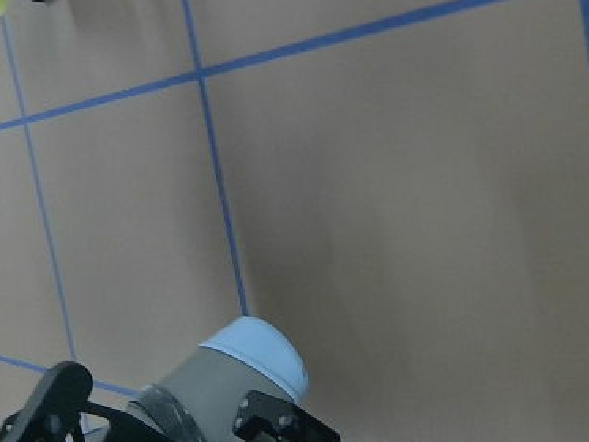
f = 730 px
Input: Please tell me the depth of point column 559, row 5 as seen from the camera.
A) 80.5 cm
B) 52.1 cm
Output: B) 52.1 cm
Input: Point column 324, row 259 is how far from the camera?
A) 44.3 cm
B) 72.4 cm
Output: B) 72.4 cm
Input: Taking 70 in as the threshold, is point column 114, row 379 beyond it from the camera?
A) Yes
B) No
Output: B) No
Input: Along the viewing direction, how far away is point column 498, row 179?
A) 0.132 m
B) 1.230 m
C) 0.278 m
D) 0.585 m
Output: D) 0.585 m
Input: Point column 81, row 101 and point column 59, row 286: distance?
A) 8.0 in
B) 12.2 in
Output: B) 12.2 in
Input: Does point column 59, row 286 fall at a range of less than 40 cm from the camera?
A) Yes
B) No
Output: B) No
